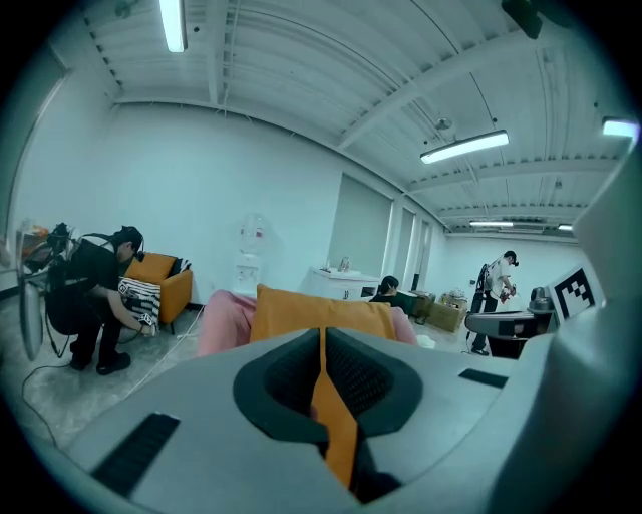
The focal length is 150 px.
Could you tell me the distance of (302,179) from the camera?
225.0cm

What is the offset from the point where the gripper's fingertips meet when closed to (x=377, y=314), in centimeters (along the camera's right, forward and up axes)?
(14.4, 29.2, -11.9)

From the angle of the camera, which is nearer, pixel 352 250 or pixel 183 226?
pixel 183 226

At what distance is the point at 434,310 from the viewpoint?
9.478ft

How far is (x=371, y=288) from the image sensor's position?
8.076ft

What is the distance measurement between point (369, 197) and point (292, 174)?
5.620 ft

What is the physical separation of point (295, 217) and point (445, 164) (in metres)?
2.950

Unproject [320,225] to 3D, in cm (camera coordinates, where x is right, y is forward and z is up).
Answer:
(-5.9, 247.5, 47.2)

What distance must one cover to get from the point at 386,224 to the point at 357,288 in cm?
190.4

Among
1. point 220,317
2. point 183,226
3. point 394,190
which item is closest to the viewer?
point 220,317

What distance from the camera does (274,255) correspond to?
85.12 inches

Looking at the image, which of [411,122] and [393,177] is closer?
[411,122]

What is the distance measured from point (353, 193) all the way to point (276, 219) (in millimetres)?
1615

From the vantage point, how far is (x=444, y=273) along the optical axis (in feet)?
14.747

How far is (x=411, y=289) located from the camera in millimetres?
4179

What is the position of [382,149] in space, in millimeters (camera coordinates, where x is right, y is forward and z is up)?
(1052, 2324, 1890)

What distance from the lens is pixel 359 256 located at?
305.3 centimetres

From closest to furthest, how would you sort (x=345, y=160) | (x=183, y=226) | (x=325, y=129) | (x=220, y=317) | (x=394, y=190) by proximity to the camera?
(x=220, y=317), (x=183, y=226), (x=325, y=129), (x=345, y=160), (x=394, y=190)

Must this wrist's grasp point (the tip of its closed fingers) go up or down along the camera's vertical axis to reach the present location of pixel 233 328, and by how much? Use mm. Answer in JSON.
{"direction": "down", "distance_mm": 128}

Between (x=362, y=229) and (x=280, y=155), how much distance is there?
2.027 metres

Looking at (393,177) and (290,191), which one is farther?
(393,177)

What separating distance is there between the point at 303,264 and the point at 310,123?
7.511ft

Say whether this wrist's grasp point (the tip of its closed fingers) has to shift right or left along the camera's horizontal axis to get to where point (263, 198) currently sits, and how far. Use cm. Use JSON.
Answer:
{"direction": "left", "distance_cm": 87.0}

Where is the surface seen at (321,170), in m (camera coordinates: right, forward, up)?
(-0.044, 2.387, 1.421)

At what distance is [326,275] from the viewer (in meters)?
2.031

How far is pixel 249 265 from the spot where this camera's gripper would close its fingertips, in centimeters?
175.7

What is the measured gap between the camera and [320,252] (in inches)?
99.18
